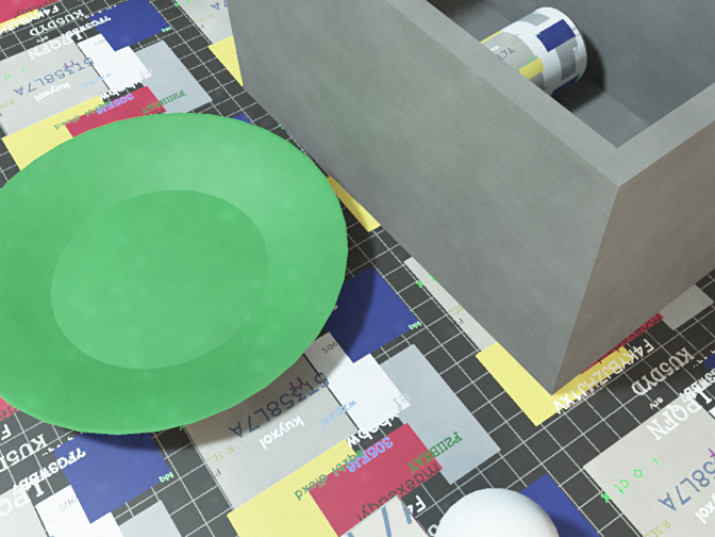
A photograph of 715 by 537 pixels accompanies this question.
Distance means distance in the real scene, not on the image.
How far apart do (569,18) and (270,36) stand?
0.190m

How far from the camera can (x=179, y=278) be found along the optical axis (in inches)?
19.75

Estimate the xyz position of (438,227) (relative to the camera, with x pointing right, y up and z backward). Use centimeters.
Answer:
(4.3, 2.2, -45.8)

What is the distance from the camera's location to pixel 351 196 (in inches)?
21.16

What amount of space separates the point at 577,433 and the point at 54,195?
33.5cm

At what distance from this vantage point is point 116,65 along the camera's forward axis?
0.614m

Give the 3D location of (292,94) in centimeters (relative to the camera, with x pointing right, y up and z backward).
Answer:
(-4.0, 10.7, -52.9)

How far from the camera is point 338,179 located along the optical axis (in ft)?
1.771

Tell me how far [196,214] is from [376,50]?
0.174 meters

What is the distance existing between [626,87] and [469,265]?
0.196 metres

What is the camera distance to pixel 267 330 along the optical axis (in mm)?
472

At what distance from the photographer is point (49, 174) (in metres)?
0.531

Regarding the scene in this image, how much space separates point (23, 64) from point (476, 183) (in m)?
0.380

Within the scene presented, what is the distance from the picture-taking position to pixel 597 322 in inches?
16.38

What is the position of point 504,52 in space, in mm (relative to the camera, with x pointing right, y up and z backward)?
(90, 132, -526)

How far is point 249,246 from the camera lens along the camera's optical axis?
1.683 feet

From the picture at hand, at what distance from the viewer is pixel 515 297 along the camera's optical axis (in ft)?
1.405
